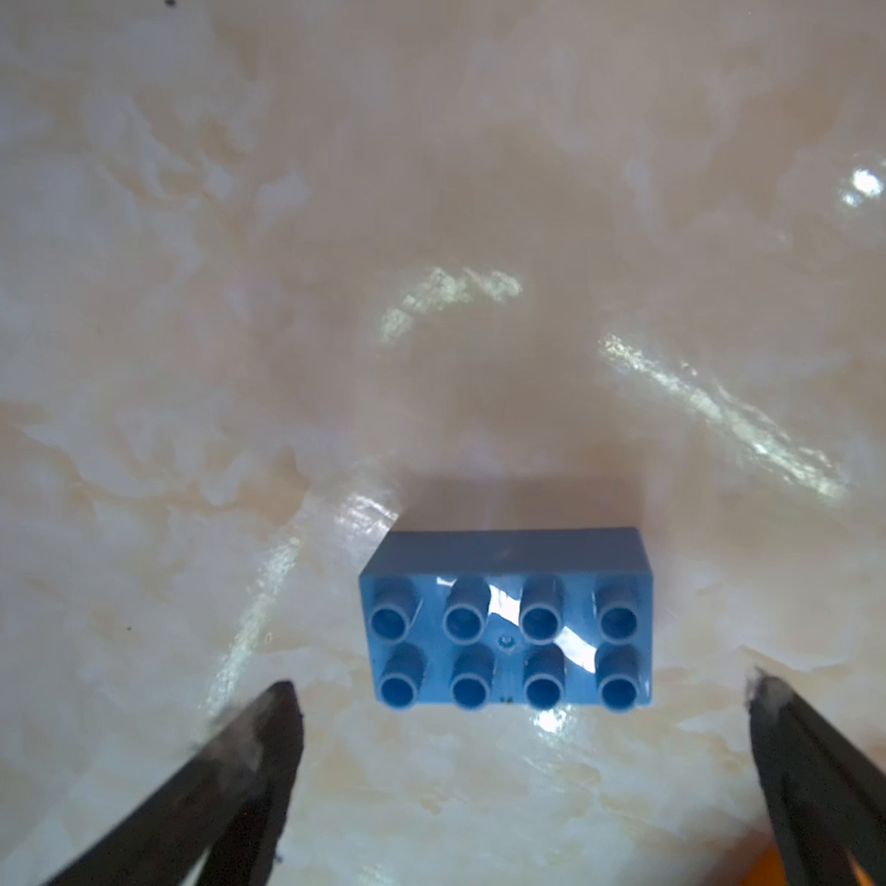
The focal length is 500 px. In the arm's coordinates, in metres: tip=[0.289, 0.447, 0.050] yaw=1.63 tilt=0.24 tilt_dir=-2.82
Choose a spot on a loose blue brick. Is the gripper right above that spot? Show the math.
Loose blue brick: pixel (505, 617)
Spot straight below the gripper: (518, 690)
Offset right in the picture ≈ -0.003 m
Offset up in the picture ≈ 0.013 m
Picture right, in the arm's axes = (cos(yaw), sin(yaw)) = (cos(1.63), sin(1.63)) = (-0.059, 0.998)
Picture up, in the arm's axes = (-sin(yaw), cos(yaw)) = (-0.998, -0.059)
Move = offset right × picture right + offset up × picture up = -0.003 × (-0.059, 0.998) + 0.013 × (-0.998, -0.059) = (-0.013, -0.004) m
Target = tip + move = (0.289, 0.447) + (-0.013, -0.004) = (0.276, 0.443) m
Distance to move = √((-0.013)² + (-0.004)²) = 0.014 m
Lined up (within 0.02 m)? 0.014 < 0.02, so yes
